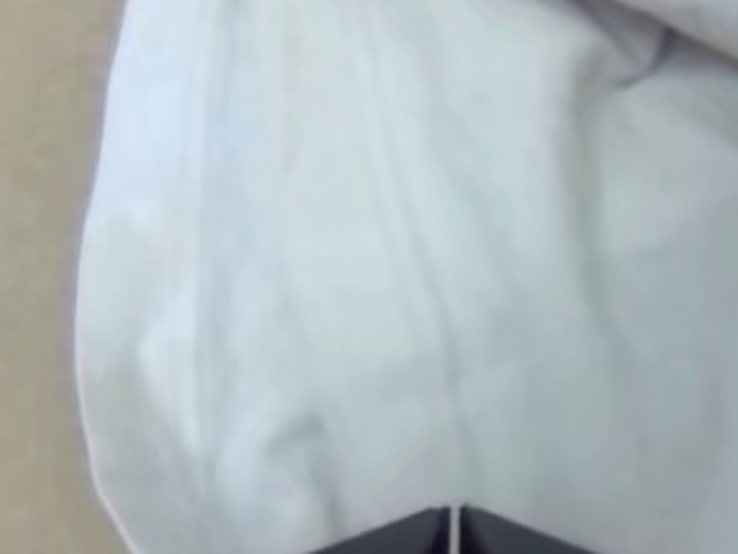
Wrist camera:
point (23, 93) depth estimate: 0.189 m
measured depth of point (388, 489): 0.147 m
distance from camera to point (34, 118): 0.186 m
